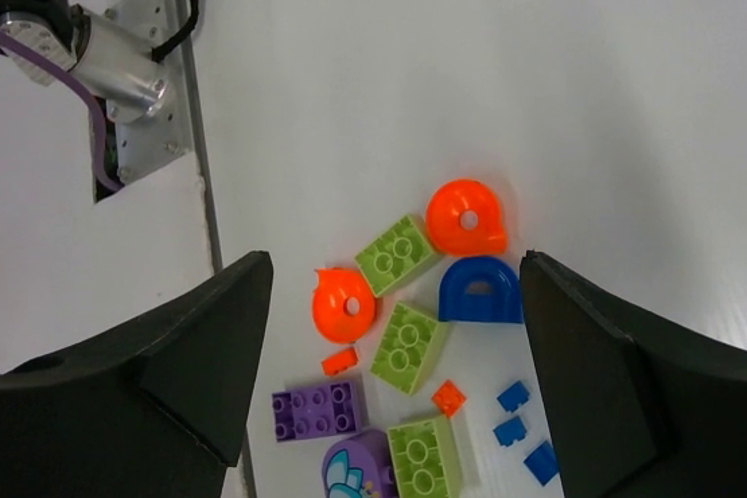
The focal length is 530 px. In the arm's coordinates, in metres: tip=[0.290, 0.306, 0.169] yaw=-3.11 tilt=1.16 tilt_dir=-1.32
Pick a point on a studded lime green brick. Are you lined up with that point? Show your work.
Studded lime green brick: at (425, 460)
Where the gripper would land if lowered straight down: (535, 294)
Gap right in the image ≈ -0.063 m
Gap up in the image ≈ -0.092 m
Image right, in the arm's axes = (cos(yaw), sin(yaw)) = (cos(-3.11), sin(-3.11)) = (-1.000, -0.032)
Image up, in the arm's axes = (-sin(yaw), cos(yaw)) = (0.032, -1.000)
Move = gap right × image right + gap up × image up = -0.063 × (-1.000, -0.032) + (-0.092) × (0.032, -1.000) = (0.060, 0.094) m
Target = tip + move = (0.290, 0.306) + (0.060, 0.094) = (0.350, 0.400) m
Distance to move = √(0.060² + 0.094²) = 0.112 m
Lined up (within 0.02 m)? 0.112 ≥ 0.02, so no
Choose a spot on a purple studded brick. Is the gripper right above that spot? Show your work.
Purple studded brick: at (323, 409)
Where the gripper would land if lowered straight down: (535, 294)
Gap right in the image ≈ -0.134 m
Gap up in the image ≈ -0.069 m
Image right, in the arm's axes = (cos(yaw), sin(yaw)) = (cos(-3.11), sin(-3.11)) = (-1.000, -0.032)
Image up, in the arm's axes = (-sin(yaw), cos(yaw)) = (0.032, -1.000)
Move = gap right × image right + gap up × image up = -0.134 × (-1.000, -0.032) + (-0.069) × (0.032, -1.000) = (0.132, 0.073) m
Target = tip + move = (0.290, 0.306) + (0.132, 0.073) = (0.422, 0.379) m
Distance to move = √(0.132² + 0.073²) = 0.151 m
Lined up (within 0.02 m)? 0.151 ≥ 0.02, so no
